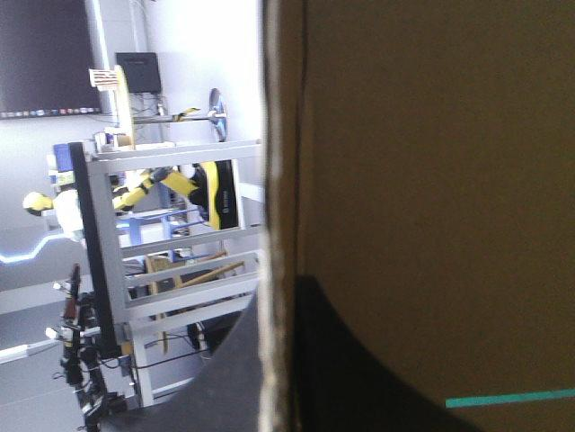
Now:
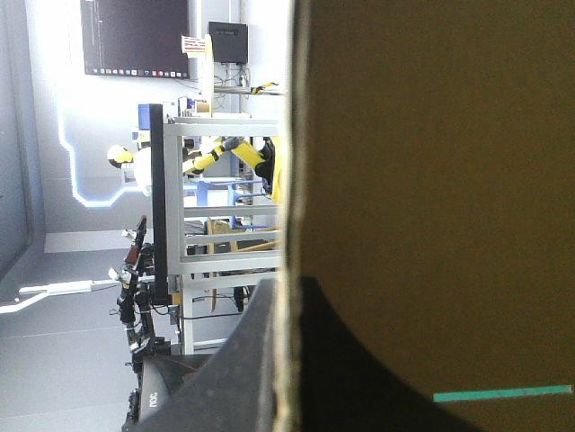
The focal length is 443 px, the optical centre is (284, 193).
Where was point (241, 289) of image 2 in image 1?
[194, 326]
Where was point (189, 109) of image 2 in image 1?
[108, 144]
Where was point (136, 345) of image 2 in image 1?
[88, 406]
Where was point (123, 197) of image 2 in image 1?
[47, 247]
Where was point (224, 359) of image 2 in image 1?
on the gripper
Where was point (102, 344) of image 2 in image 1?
[46, 411]
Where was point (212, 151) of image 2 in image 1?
[141, 185]
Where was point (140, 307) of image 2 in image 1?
[87, 364]
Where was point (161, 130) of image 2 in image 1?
[85, 170]
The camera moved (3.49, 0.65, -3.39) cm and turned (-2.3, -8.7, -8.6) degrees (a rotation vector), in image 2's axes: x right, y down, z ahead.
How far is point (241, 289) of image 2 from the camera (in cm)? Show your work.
Match in image 1: (194, 326)
Lens distortion: small
Corrected for the turn = (194, 326) rotated by (2.3, 8.7, 8.6) degrees = (246, 295)
Shift in y = 295 - 289 = 6 px, too small to triangulate
Depth by eye ≈ 230.1 cm
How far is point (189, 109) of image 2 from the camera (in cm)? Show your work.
Match in image 1: (108, 144)
Lens distortion: small
Corrected for the turn = (108, 144) rotated by (2.3, 8.7, 8.6) degrees = (191, 109)
Shift in x = 191 - 189 = 2 px, too small to triangulate
Depth by eye ≈ 337.2 cm
